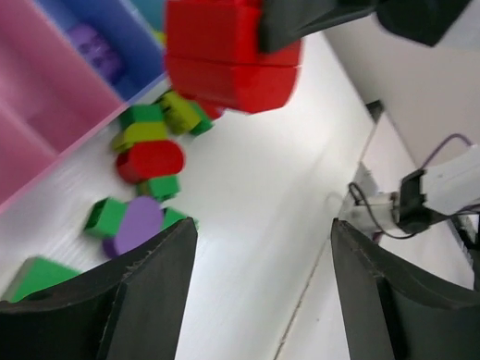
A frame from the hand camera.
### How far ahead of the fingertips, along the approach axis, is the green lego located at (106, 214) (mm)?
104 millimeters forward.

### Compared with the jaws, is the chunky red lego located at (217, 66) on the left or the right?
Easy: left.

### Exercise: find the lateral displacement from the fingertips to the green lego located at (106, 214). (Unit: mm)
Roughly 145 millimeters left for the green lego located at (106, 214).

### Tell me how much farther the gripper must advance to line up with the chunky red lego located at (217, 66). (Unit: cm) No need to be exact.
Roughly 3 centimeters.

